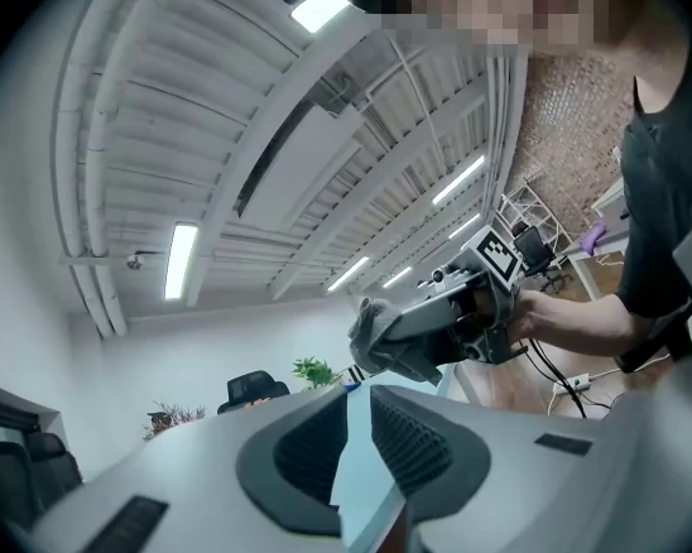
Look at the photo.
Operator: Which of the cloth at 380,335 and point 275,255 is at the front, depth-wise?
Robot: The cloth at 380,335 is nearer.
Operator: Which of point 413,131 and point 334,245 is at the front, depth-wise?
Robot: Point 413,131 is nearer.
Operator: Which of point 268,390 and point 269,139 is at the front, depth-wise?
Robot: Point 268,390 is nearer.
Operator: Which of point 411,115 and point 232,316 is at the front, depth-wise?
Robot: Point 411,115 is nearer.
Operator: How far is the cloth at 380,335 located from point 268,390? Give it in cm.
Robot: I'd say 144 centimeters.
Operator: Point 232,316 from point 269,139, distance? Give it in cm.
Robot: Somewhere around 300 centimeters.
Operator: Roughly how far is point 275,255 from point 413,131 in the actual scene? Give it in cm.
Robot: Just about 309 centimeters.
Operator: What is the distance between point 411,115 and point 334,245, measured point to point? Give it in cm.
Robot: About 275 centimeters.
